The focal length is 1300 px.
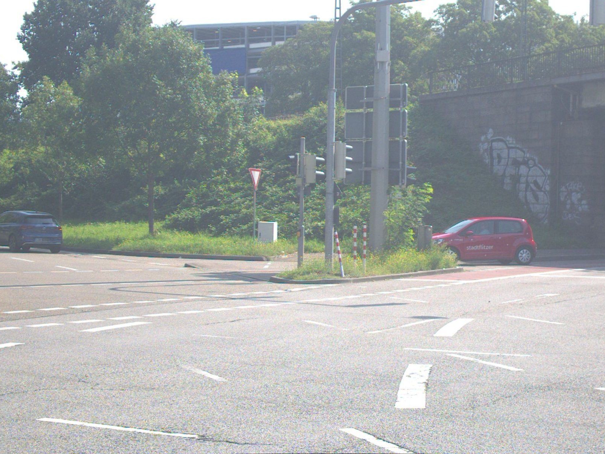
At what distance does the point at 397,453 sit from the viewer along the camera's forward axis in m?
8.79

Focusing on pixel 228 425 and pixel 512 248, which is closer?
pixel 228 425

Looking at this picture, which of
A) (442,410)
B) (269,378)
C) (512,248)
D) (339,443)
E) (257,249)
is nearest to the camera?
(339,443)

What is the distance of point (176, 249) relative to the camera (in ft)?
146

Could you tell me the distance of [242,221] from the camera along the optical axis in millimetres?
49851

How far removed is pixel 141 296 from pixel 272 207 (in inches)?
1035

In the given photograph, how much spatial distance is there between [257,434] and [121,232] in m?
46.0

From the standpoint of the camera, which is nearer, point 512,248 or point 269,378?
point 269,378

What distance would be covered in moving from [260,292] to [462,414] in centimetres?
1527

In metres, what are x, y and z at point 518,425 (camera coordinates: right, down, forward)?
(1.67, 1.52, 9.96)

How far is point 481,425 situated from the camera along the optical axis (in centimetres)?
1004

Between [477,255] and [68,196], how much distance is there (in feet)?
135

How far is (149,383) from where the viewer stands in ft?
40.6

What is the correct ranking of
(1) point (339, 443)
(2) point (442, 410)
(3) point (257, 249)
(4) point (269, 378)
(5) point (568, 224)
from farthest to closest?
(5) point (568, 224) > (3) point (257, 249) > (4) point (269, 378) > (2) point (442, 410) > (1) point (339, 443)

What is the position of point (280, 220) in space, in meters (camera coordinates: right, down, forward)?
(-0.83, -0.25, 48.28)

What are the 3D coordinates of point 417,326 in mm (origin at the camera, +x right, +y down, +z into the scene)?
(1652, 1414, 18589)

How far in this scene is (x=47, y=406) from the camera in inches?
429

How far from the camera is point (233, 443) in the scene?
358 inches

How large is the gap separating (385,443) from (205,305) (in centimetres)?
1302

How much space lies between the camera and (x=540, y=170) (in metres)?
50.0

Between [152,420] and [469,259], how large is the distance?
29384mm

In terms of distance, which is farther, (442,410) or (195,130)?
(195,130)

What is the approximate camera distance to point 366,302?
23164 millimetres
